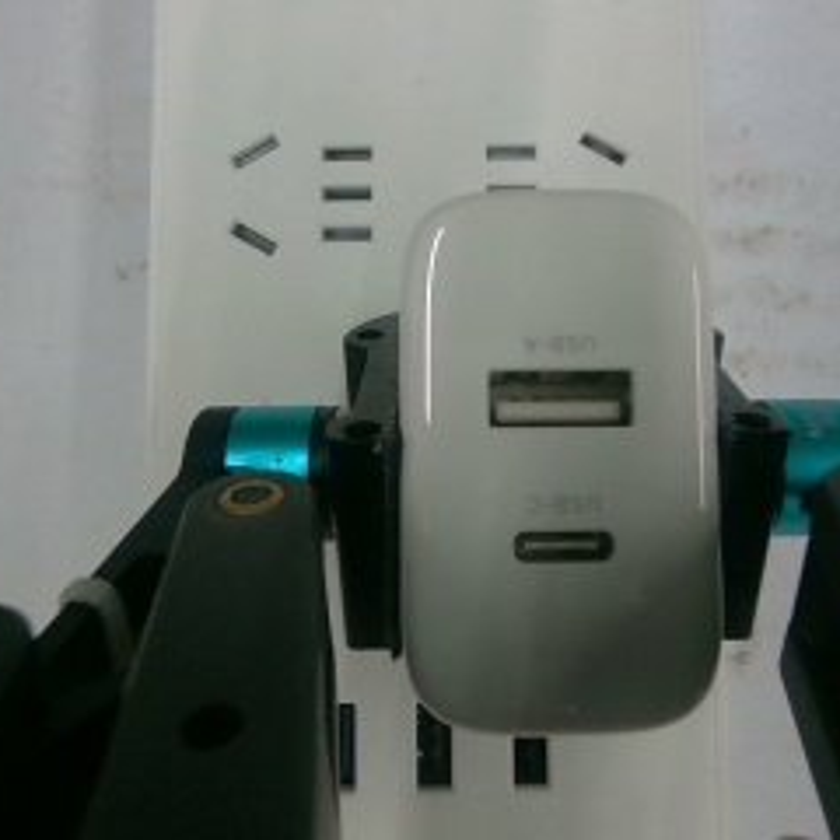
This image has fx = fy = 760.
Query: Could a parallel gripper set to 1 centimeter close around the white USB charger at pixel (561, 460)?
Result: No.
Query: Whats the length of the white USB charger at pixel (561, 460)
(Unit: cm)
Result: 5.8
